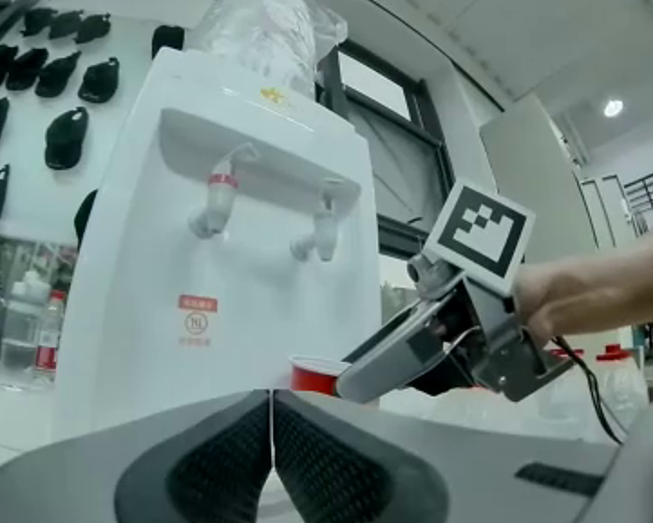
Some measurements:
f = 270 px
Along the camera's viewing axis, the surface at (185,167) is 22.7 cm out.
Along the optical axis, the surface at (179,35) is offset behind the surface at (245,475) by 82.0 cm.
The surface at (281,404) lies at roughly 9.5 cm from the camera.
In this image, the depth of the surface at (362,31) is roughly 163.1 cm.
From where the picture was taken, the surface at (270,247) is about 27.3 cm away.
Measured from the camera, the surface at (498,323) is 16.7 cm away.
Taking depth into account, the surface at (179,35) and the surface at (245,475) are 150.6 cm apart.
